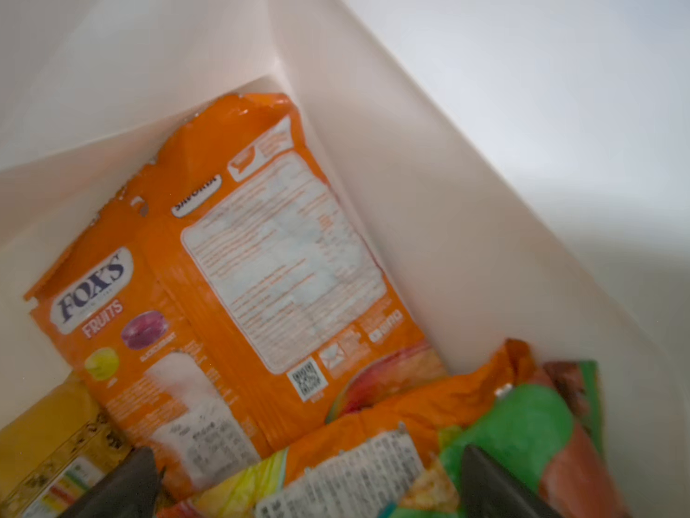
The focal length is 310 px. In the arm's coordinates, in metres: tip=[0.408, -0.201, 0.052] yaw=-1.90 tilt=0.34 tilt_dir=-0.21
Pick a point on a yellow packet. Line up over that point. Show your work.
Yellow packet: pixel (11, 458)
Where the gripper would land: (309, 417)
Gap right in the image ≈ -0.098 m
Gap up in the image ≈ -0.003 m
Image right, in the arm's axes = (cos(yaw), sin(yaw)) = (cos(-1.90), sin(-1.90)) = (-0.323, -0.946)
Image up, in the arm's axes = (-sin(yaw), cos(yaw)) = (0.946, -0.323)
Move = gap right * image right + gap up * image up = -0.098 * (-0.323, -0.946) + (-0.003) * (0.946, -0.323) = (0.029, 0.094) m
Target = tip + move = (0.408, -0.201) + (0.029, 0.094) = (0.437, -0.107) m
Distance to move = sqrt(0.029^2 + 0.094^2) = 0.098 m
Lined up to begin with (within 0.02 m)? 0.098 >= 0.02, so no
